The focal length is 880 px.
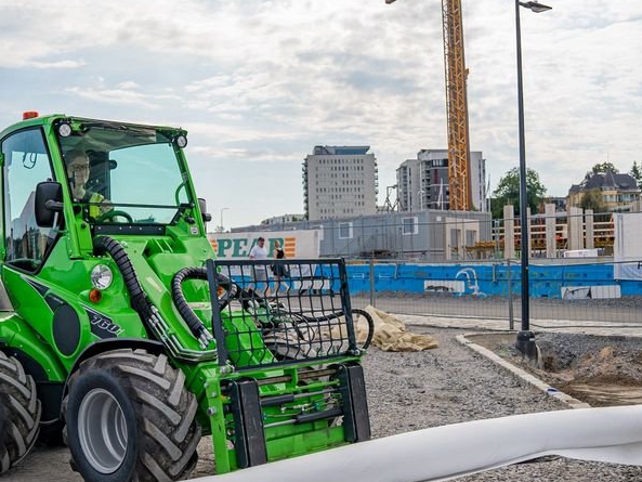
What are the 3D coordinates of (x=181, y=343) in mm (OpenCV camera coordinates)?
(-940, 692, 5821)

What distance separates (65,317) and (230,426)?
75.1 inches

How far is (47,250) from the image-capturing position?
683cm

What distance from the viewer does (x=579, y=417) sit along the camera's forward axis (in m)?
6.10

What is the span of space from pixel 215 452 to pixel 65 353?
197 centimetres

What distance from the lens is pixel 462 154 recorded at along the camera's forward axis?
230ft

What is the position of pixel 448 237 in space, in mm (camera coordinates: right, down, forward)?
(4993, -102, 34958)

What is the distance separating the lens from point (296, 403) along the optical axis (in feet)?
18.2

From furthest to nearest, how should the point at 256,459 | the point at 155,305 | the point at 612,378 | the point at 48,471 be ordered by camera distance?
the point at 612,378 → the point at 48,471 → the point at 155,305 → the point at 256,459

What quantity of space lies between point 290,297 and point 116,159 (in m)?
2.19

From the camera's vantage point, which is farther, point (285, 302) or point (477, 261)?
point (477, 261)

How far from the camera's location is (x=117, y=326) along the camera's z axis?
6.05 metres

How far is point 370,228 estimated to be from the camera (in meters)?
38.7

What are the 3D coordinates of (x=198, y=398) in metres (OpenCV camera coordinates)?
(-0.81, 1.03, 5.70)

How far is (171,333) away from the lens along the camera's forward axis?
19.3ft

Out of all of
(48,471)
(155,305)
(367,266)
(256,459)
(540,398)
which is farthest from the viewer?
(367,266)

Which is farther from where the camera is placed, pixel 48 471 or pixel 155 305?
pixel 48 471

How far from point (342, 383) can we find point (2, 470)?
2923 millimetres

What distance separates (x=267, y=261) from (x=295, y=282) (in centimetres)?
27

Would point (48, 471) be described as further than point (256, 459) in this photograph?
Yes

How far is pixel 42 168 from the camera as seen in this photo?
711 centimetres

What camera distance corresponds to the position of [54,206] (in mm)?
6507

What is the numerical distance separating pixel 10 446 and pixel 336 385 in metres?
2.68
